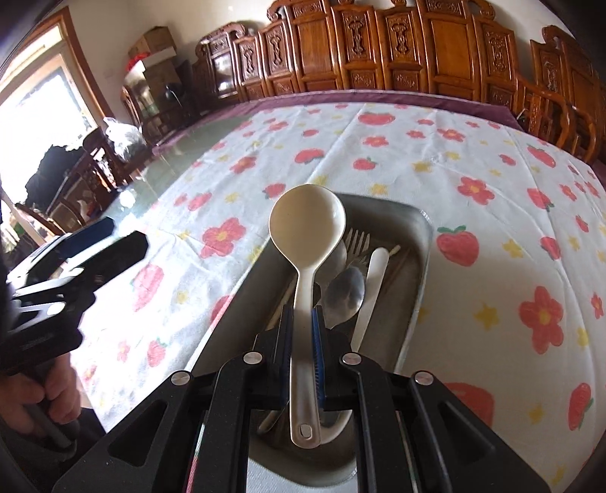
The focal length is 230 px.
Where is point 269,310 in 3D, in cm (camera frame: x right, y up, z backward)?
(-2.8, -4.8, -20.3)

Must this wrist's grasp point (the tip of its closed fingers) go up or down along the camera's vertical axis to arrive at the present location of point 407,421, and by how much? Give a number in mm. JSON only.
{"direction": "down", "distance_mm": 19}

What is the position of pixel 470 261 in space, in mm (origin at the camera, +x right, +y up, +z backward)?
(163, -6, -183)

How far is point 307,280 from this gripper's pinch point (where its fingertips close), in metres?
0.024

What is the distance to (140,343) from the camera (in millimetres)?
219

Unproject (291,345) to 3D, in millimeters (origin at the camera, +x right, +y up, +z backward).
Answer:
(-4, -37, -93)

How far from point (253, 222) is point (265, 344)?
0.220 m

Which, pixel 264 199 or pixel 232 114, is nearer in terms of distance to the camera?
pixel 264 199

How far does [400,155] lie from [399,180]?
0.068 meters

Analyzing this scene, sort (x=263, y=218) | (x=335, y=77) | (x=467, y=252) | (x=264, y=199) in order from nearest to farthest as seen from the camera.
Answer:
(x=467, y=252) → (x=263, y=218) → (x=264, y=199) → (x=335, y=77)

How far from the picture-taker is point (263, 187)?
13.21 inches

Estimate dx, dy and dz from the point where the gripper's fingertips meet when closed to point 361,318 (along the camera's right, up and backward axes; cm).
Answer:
(4.2, -0.9, -3.1)

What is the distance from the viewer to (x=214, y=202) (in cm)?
34.8

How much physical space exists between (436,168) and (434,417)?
320 millimetres

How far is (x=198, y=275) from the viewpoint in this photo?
260 millimetres

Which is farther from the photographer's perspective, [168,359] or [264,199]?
[264,199]

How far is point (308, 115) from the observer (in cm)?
49.7

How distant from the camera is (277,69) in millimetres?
1046

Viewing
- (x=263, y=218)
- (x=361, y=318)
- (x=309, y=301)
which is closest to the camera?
(x=309, y=301)

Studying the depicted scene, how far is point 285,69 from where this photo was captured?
102.9cm

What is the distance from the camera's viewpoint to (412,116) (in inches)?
15.33

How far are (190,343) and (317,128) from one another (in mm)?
440

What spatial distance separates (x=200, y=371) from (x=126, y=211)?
54.8 centimetres

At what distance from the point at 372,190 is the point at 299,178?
0.109 m

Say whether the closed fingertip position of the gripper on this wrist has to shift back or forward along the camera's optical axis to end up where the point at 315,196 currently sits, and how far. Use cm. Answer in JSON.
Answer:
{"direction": "forward", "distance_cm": 3.8}

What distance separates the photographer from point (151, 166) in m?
0.640

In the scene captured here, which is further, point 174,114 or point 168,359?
point 174,114
